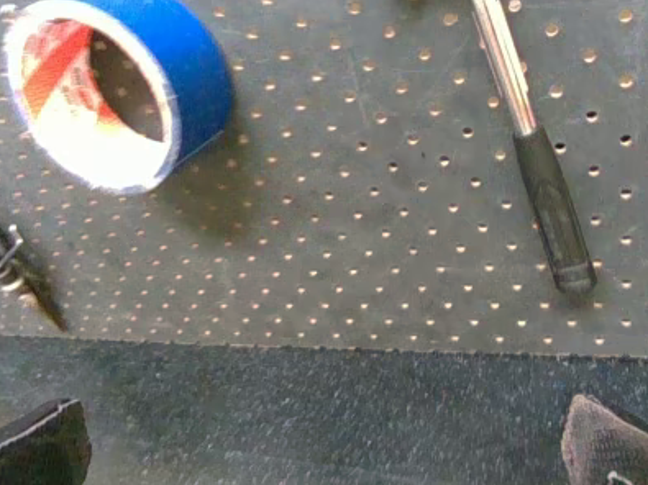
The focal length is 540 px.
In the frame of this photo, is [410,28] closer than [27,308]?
Yes

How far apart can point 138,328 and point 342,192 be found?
9.03 inches

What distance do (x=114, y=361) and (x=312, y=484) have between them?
0.21m

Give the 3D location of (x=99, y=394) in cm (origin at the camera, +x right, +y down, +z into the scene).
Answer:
(-17.1, 11.6, 40.9)

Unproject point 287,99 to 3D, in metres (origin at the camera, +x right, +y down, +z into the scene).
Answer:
(-0.018, -0.071, 0.268)

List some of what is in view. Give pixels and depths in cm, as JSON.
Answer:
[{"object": "blue tape", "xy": [174, 74], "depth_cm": 23.1}, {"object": "hammer", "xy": [524, 122], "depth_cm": 22.7}]

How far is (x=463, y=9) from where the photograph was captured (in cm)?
21.8

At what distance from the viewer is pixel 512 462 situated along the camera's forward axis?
0.27m

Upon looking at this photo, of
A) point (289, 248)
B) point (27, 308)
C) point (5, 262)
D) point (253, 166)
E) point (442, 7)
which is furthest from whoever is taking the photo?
point (27, 308)

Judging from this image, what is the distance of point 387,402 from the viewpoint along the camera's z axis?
12.65 inches

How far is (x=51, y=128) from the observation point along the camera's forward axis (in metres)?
0.27

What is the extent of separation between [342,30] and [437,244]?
4.74 inches

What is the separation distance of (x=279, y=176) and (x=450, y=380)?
15.6 centimetres

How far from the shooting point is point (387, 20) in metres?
0.23

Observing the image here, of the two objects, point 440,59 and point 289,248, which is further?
point 289,248

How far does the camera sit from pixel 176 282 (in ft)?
1.24

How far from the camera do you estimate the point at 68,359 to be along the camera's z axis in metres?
0.45

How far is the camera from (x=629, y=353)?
288mm
